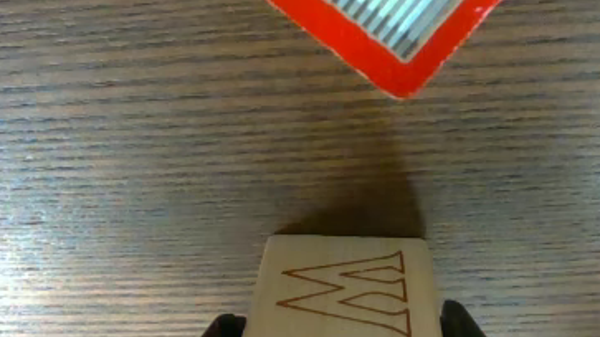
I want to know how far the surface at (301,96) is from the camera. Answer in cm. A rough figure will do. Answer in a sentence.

That's 9 cm.

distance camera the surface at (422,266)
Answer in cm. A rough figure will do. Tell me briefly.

About 9 cm.

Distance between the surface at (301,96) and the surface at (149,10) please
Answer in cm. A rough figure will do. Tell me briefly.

Around 3 cm, point to point.

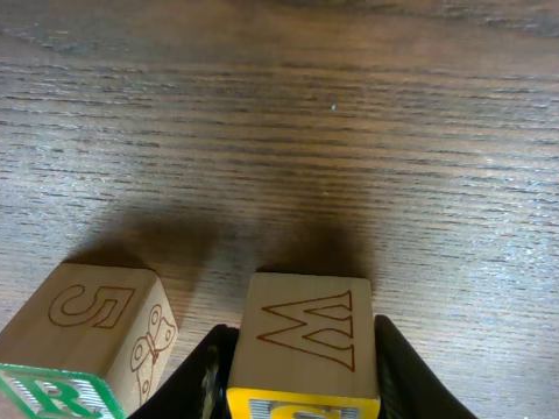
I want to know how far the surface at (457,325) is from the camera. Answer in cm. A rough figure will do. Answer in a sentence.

That's 10 cm.

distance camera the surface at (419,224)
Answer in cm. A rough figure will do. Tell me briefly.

About 8 cm.

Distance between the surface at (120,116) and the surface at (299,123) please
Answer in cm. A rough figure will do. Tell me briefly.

Around 4 cm, point to point.

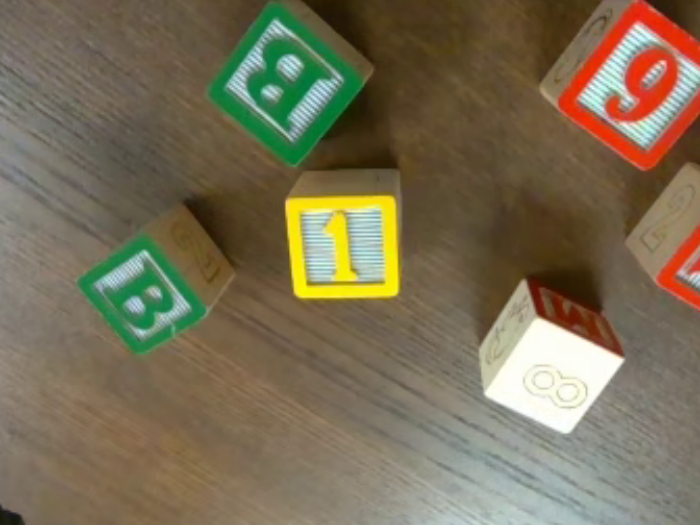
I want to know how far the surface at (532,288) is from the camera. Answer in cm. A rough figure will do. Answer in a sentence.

That's 21 cm.

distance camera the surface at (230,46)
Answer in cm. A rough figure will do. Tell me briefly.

About 20 cm.

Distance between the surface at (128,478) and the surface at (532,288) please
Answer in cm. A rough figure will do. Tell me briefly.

Around 17 cm, point to point.

